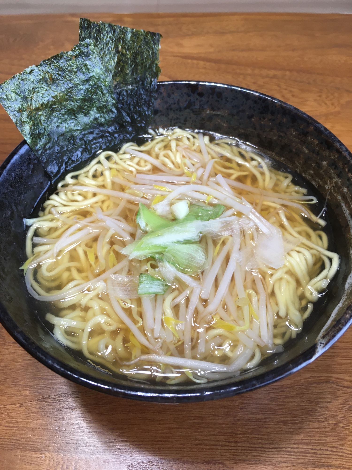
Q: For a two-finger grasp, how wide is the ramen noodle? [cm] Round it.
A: Somewhere near 16cm.
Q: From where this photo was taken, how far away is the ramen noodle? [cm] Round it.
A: Depth: 22cm.
